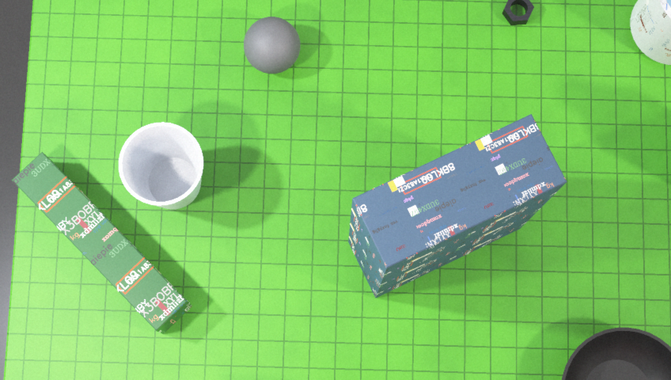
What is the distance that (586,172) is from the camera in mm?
1148

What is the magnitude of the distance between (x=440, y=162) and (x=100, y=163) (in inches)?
15.09

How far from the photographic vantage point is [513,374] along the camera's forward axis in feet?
3.650

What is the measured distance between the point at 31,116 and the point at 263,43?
0.778 feet

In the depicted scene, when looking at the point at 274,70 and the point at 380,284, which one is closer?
the point at 380,284

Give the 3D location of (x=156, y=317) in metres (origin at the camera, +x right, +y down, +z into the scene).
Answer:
(-0.160, 0.113, 1.076)

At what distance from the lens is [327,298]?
1.125 m

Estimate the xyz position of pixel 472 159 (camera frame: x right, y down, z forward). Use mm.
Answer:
(104, -23, 913)

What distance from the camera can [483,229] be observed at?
0.965 metres

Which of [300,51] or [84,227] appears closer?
[84,227]

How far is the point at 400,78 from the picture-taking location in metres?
1.165

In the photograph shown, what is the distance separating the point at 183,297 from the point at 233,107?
19.4 centimetres

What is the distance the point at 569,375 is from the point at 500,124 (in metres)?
0.245

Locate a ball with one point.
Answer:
[271, 45]

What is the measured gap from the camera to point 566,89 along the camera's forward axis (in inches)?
45.80

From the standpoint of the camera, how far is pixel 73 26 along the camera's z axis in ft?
3.850

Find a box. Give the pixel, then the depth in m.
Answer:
(102, 243), 1.088 m

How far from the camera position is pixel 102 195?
1143 millimetres

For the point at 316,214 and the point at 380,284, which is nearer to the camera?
the point at 380,284
